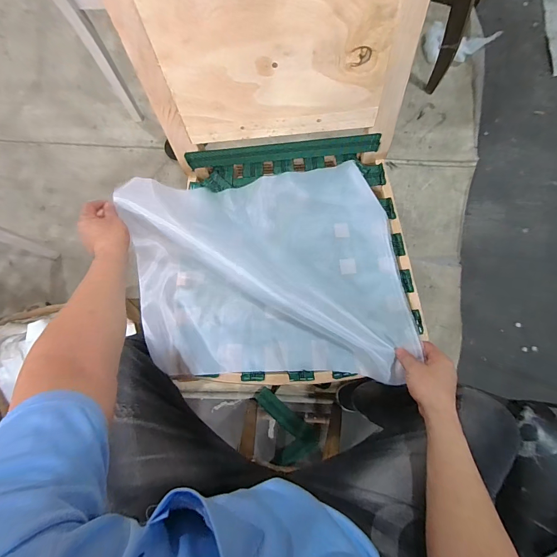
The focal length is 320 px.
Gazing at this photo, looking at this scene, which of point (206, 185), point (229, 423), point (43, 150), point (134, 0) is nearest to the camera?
point (134, 0)

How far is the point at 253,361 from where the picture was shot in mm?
630

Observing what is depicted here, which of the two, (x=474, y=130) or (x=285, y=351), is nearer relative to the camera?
(x=285, y=351)

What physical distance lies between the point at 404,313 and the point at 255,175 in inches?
16.53

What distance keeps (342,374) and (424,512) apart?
0.767 feet

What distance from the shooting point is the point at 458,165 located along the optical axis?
1.083m

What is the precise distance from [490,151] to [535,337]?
640 millimetres

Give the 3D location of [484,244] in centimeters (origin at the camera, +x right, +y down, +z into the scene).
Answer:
(73.5, -12.2, 114.8)

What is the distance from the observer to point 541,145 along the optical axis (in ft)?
3.611

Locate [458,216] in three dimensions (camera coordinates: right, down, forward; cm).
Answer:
(59.5, -20.3, 106.4)

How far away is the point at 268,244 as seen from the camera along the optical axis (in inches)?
26.15

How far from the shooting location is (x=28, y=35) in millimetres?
1358

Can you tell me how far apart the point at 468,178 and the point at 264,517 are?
1129 mm

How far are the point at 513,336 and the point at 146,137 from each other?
1457mm

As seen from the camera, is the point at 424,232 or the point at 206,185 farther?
the point at 424,232

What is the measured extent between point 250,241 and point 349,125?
0.288 m

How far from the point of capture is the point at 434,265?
1.059 meters

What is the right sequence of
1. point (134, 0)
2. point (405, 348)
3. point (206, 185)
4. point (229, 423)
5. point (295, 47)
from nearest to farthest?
point (134, 0), point (295, 47), point (405, 348), point (206, 185), point (229, 423)

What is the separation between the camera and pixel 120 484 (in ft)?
1.492

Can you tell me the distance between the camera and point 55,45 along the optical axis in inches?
53.69

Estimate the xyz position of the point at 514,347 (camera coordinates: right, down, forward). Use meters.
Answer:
(0.736, 0.216, 1.006)

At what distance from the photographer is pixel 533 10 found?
45.91 inches

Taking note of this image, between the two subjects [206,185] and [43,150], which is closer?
[206,185]
